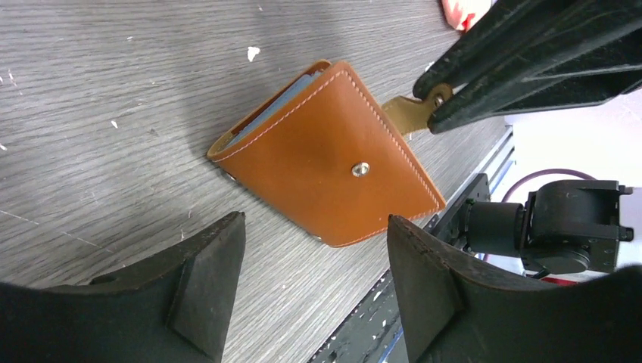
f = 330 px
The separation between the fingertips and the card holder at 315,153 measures 3.2 cm.
